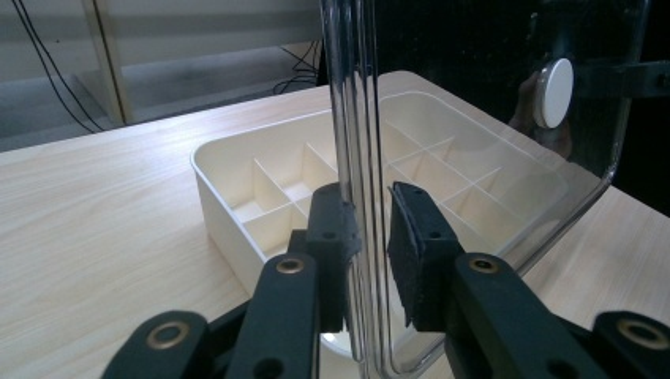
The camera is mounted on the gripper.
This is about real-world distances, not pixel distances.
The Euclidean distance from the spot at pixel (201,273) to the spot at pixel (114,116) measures 140.7 cm.
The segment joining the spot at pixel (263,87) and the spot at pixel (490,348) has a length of 194.2 cm.
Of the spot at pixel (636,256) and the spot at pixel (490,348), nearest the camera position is the spot at pixel (490,348).
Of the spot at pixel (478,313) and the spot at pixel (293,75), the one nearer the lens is the spot at pixel (478,313).
